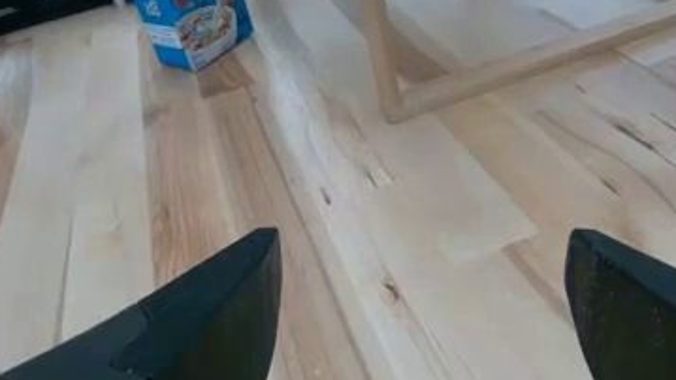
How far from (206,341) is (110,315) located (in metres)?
0.246

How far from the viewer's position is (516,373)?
0.226m

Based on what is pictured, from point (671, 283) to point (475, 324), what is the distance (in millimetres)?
172

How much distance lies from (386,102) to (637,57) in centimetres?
16.6

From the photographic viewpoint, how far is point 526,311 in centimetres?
24.6

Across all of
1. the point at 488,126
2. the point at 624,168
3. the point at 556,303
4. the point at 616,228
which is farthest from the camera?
the point at 488,126

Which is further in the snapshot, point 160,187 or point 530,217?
point 160,187

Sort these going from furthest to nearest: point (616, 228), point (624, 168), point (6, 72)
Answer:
point (6, 72) > point (624, 168) > point (616, 228)

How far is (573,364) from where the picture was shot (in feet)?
0.734

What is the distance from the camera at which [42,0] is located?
2.167ft

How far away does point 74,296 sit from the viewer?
31.3 centimetres

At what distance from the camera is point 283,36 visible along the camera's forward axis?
1.681ft

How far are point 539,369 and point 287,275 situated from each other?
0.122 meters

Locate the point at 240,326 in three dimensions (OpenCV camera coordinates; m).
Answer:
(-0.013, 0.018, 0.084)

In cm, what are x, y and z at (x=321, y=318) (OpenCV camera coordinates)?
(-0.7, 5.5, 26.7)

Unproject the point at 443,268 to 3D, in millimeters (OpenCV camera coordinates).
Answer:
(48, 35, 274)

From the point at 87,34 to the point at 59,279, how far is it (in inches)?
14.33

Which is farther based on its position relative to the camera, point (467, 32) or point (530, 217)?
point (467, 32)

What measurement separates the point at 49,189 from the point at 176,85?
130mm

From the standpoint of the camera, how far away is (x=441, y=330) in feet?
0.814

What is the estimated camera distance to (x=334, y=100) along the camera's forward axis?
1.347 feet

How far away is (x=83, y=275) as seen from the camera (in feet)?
1.059

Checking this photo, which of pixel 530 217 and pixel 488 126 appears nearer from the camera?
pixel 530 217
